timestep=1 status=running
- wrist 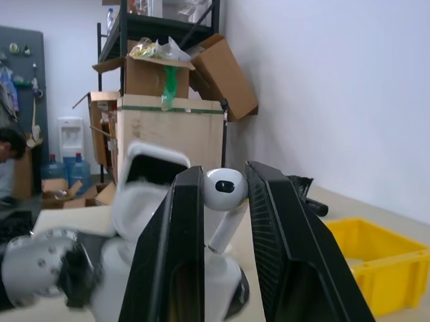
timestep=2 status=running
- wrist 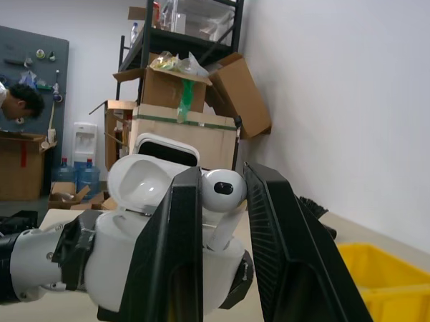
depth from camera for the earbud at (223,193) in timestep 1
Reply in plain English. It's 9.6cm away.
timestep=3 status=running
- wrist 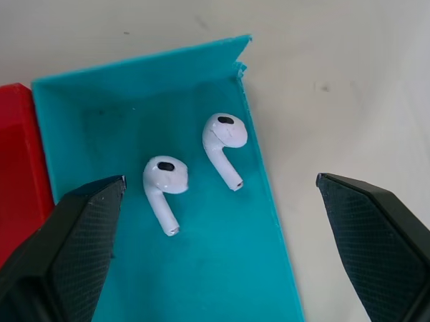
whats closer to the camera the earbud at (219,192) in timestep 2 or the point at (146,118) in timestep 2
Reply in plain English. The earbud at (219,192) in timestep 2 sits closer.
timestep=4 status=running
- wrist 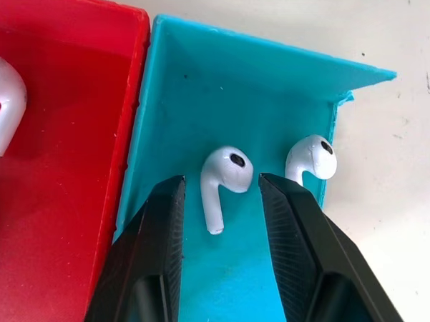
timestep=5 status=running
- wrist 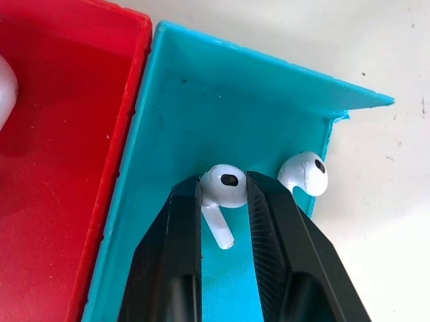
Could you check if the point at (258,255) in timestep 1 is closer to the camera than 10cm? Yes.
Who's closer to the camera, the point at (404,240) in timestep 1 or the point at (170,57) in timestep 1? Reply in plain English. The point at (404,240) in timestep 1, it seems.
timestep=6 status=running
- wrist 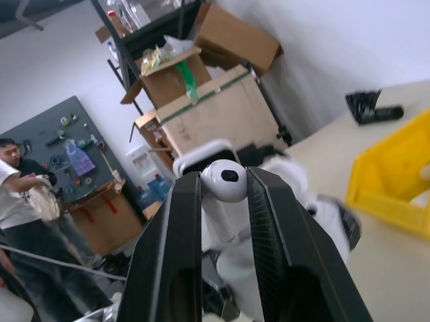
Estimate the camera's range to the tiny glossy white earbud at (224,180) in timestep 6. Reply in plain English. Estimated at 10.0cm.
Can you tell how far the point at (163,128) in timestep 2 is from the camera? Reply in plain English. The point at (163,128) in timestep 2 sits about 101.3cm away.
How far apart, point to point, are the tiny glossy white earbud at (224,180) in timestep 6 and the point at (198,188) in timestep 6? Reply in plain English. It's about 2.0cm.
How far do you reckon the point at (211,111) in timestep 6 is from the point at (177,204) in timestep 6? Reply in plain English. It comes to 99.0cm.
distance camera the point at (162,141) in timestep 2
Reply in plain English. Close to 20.8cm.
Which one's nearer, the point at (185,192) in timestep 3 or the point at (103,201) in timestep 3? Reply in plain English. Should be the point at (103,201) in timestep 3.
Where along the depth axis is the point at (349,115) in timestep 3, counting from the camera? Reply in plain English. Approximately 16.7cm.
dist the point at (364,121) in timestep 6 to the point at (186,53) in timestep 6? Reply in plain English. They're about 60.5cm apart.
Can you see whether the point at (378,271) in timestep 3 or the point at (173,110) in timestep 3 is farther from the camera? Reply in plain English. The point at (173,110) in timestep 3 sits farther back.
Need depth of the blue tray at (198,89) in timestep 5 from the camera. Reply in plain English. About 11.7cm from the camera.
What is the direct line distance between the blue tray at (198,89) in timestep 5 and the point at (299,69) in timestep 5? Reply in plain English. About 4.5cm, straight-line.
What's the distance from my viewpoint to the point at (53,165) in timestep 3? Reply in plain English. Its depth is about 11.2cm.
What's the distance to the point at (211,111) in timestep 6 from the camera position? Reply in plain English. About 104.4cm.
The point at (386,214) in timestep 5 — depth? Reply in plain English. 14.8cm from the camera.
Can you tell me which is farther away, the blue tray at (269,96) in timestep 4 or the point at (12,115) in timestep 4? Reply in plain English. The blue tray at (269,96) in timestep 4 is more distant.
